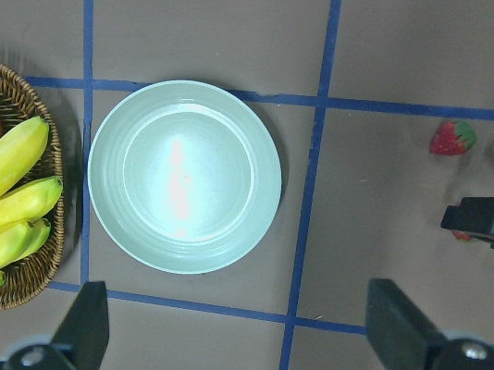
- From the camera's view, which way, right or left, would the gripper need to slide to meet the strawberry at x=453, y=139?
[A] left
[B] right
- B
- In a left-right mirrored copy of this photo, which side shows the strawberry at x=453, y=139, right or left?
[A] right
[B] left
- B
